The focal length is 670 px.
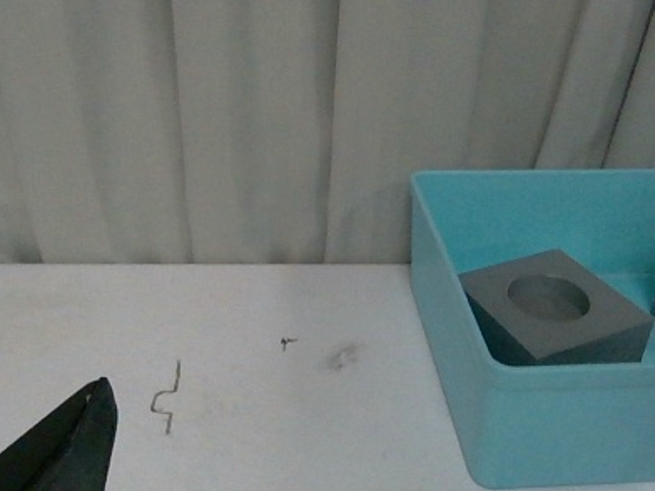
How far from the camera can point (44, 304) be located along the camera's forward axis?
0.547 m

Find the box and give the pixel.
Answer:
(567, 445)

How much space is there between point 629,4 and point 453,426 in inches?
12.64

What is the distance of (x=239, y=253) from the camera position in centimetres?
59.8

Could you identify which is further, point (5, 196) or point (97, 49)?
point (5, 196)

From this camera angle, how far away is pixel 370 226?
22.94 inches

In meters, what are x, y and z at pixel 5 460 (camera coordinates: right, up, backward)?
(-0.039, -0.026, -0.079)

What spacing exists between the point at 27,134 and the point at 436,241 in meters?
0.320

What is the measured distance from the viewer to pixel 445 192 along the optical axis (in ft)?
1.781

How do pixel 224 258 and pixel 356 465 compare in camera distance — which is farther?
pixel 224 258

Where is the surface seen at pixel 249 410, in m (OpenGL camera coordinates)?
(-0.053, -0.112, -0.452)

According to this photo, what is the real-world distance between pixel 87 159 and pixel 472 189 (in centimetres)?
30.9

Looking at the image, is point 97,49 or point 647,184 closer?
point 97,49

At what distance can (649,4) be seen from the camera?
0.488m

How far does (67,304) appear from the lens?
0.547 m

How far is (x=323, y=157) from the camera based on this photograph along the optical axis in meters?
0.544

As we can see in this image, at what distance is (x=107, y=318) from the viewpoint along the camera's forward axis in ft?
1.755

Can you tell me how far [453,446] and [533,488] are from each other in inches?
2.12
